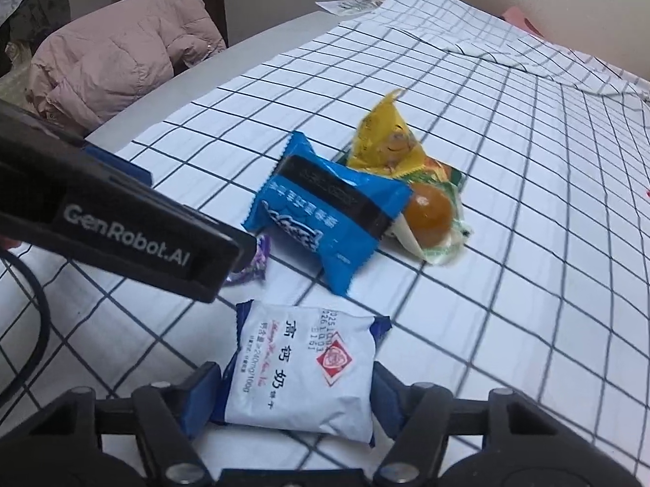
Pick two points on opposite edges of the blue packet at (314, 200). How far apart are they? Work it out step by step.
Physical size ≈ 7.0 cm
Opposite edges: (272, 172), (378, 244)
Size in the image = √((378 - 272)² + (244 - 172)²) = 128 px
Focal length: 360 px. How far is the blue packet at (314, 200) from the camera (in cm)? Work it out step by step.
Distance from the camera = focal length · physical size / size in the image = 360 · 7.0 / 128 = 19.7 cm
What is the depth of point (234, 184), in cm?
24.5
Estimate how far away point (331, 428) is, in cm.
12.3
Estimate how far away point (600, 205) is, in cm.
24.3
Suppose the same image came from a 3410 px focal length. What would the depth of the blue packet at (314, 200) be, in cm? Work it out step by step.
Distance from the camera = focal length · physical size / size in the image = 3410 · 7.0 / 128 = 186.5 cm
